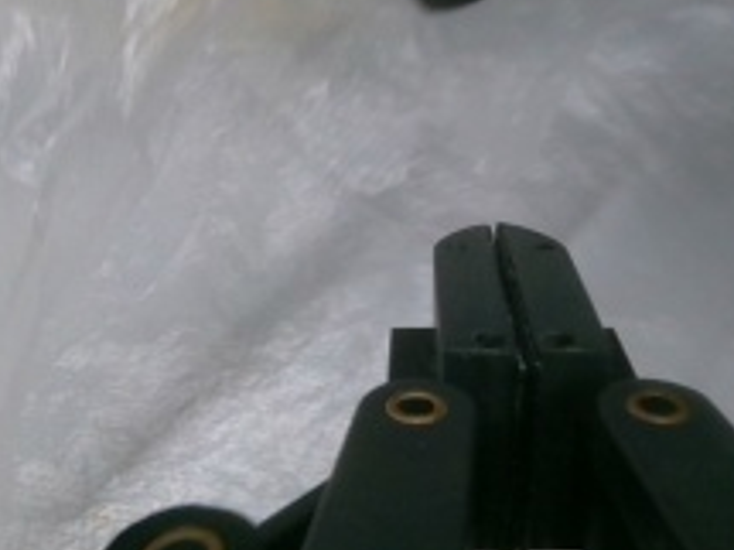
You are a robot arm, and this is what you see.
Q1. How far do you reckon the surface at x=312, y=128 is from the surface at x=404, y=285? I need it in cm. Leave out the unit.
A1. 4.6

Q2. quick q: the surface at x=404, y=285 under 30 cm from the cam? Yes or no?
A2. yes

Q3. depth from camera for the surface at x=305, y=435
I need it in cm. Leave out the unit.
A3. 12.8

Q4. the depth at the surface at x=312, y=128? I need it in cm. Leave out the unit.
A4. 16.8

Q5. Ranking the surface at x=554, y=261 and the surface at x=90, y=254 by distance from the camera, which comes out farther?
A5. surface at x=90, y=254

Q6. Please report the distance between the lens and the surface at x=39, y=63. I need it in cm. Leave out the unit.
A6. 17.3

